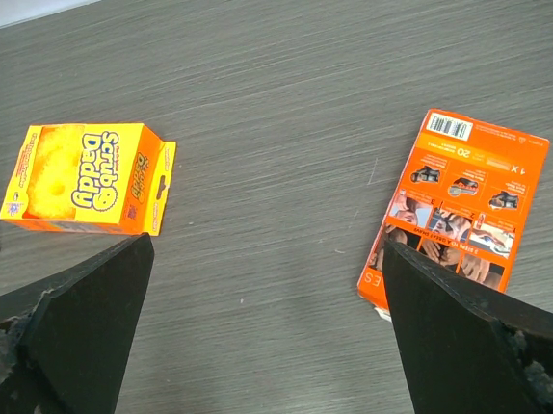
Which side of the frame should the arm head for if it wants to touch the orange carton at <470, 175>: right or left? Answer: right
In normalised coordinates running from -1 at the right edge to +1 at the left edge, is the orange carton at <470, 175>'s horizontal coordinate negative or positive? Answer: negative
After spinning the image half a turn, is the orange Scrub Daddy sponge box at <91, 180> on the right-hand side? Answer: yes
